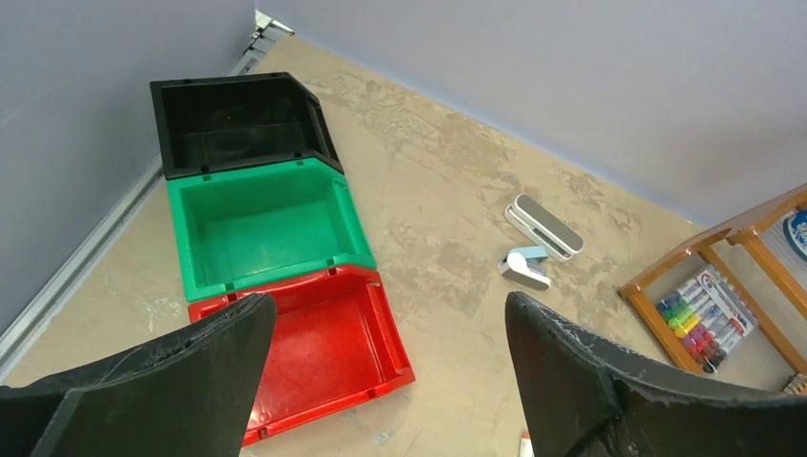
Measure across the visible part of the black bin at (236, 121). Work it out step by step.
True size ≈ 17.8 cm
Edge pixels: (157, 127), (325, 122)
Size in the image = √((325 - 157)² + (127 - 122)²) = 168 px
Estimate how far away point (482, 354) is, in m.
0.465
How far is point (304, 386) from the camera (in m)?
0.402
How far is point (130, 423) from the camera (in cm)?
7.1
